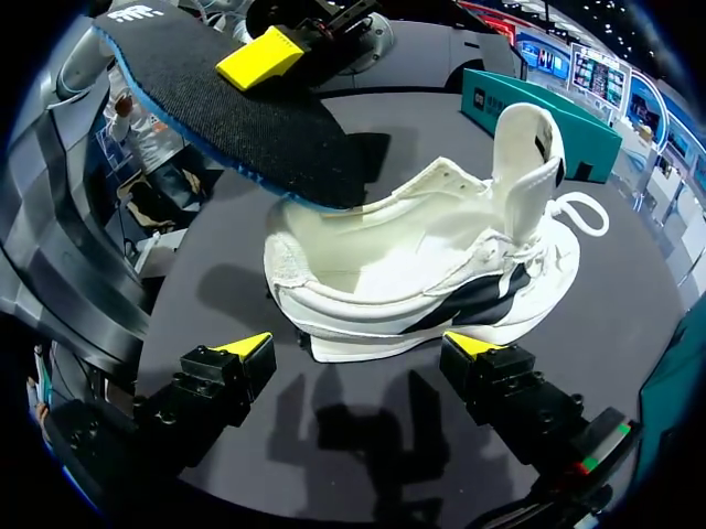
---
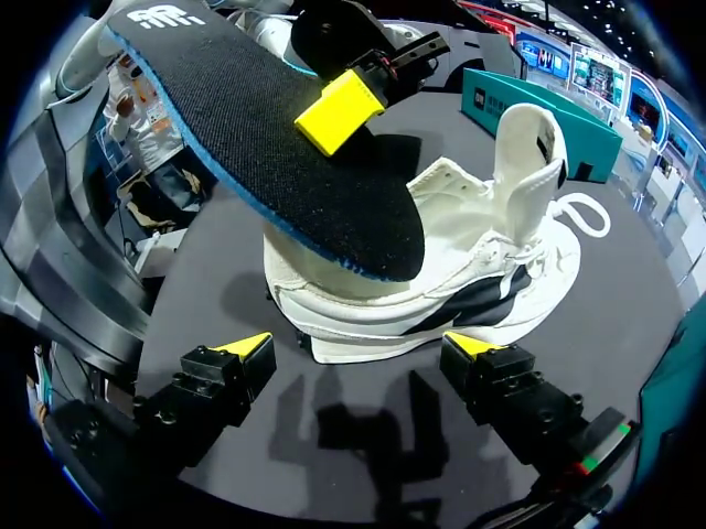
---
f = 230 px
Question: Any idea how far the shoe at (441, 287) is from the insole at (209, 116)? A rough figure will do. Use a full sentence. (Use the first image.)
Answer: The actual distance between the shoe at (441, 287) and the insole at (209, 116) is close to 13 cm.

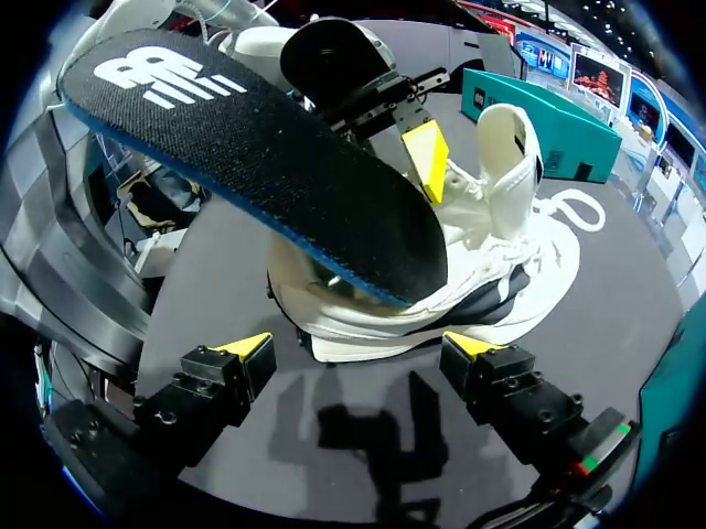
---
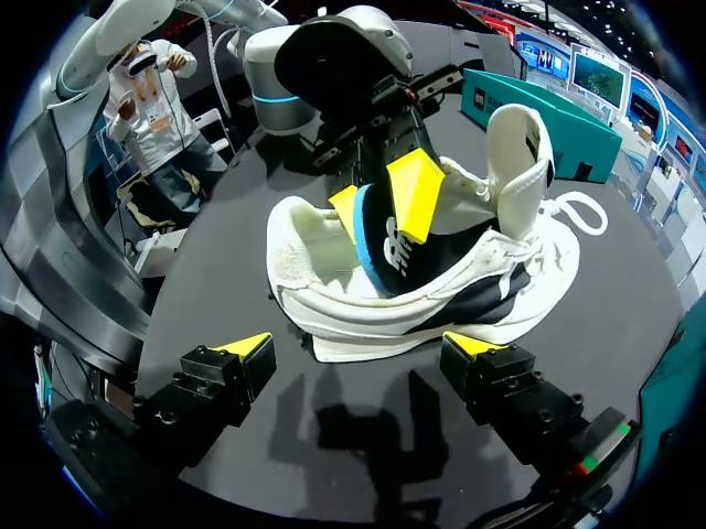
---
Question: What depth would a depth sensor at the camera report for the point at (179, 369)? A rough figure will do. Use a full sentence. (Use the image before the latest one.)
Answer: In camera coordinates, the point at (179, 369) has a depth of 17 cm.

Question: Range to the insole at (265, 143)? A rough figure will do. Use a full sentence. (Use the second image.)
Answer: The depth at the insole at (265, 143) is 7 cm.

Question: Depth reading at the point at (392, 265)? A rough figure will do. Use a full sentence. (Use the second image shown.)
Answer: The point at (392, 265) sits 10 cm from the camera.

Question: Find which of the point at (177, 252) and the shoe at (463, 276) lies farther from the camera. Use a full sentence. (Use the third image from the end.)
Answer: Comparing the shoe at (463, 276) and the point at (177, 252), the more distant object is the point at (177, 252).

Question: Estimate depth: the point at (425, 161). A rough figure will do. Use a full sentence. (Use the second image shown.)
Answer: Along the camera's viewing axis, the point at (425, 161) is 36 cm out.

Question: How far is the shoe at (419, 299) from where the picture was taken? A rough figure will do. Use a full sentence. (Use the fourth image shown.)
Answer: The camera sees the shoe at (419, 299) at a depth of 11 cm.

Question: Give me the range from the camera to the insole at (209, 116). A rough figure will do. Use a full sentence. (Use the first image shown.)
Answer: The distance from the camera to the insole at (209, 116) is 6 cm.

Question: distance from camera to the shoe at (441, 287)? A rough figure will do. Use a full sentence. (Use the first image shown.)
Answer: The camera is separated from the shoe at (441, 287) by 11 cm.

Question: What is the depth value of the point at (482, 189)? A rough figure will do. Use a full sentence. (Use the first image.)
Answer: Looking through the camera, the point at (482, 189) is about 14 cm away.

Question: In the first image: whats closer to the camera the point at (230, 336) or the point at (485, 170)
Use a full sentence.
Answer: From the camera's viewpoint, the closer of the point at (230, 336) and the point at (485, 170) is the point at (230, 336).

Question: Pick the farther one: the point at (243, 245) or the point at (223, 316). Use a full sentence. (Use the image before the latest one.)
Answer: Out of the point at (243, 245) and the point at (223, 316), the one further from the camera is the point at (243, 245).

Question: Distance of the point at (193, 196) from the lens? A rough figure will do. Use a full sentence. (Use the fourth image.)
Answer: The range from the camera to the point at (193, 196) is 100 cm.

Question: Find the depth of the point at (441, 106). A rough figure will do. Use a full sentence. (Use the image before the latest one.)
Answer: From the look of it, the point at (441, 106) is 58 cm from the camera.

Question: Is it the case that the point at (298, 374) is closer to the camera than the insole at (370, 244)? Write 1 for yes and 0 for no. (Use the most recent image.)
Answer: 0

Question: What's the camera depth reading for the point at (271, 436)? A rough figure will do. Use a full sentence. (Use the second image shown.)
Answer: In camera coordinates, the point at (271, 436) has a depth of 14 cm.

